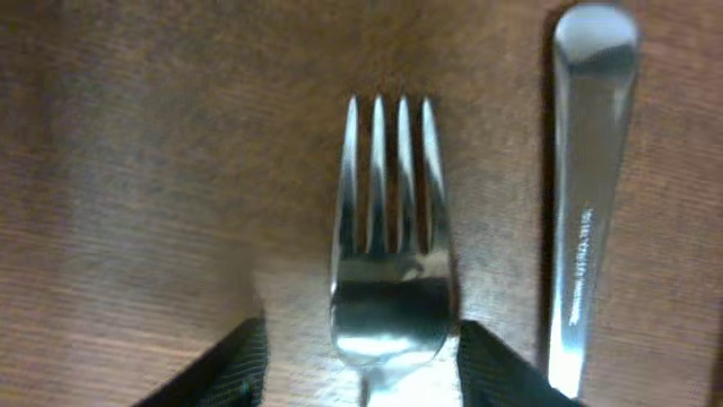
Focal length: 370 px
<question>When the metal spoon handle seen at (595,32) is moved to the fork seen at (392,320), does it go right or left in the photo?</question>
<answer>Left.</answer>
<question>down or up in the image to bring the gripper closer to the metal spoon handle seen at (595,32)?</question>
<answer>Up.</answer>
<question>To get the fork seen at (392,320) to the metal spoon handle seen at (595,32), which way does it have to go in the frame: down or up?</question>
<answer>Up.</answer>
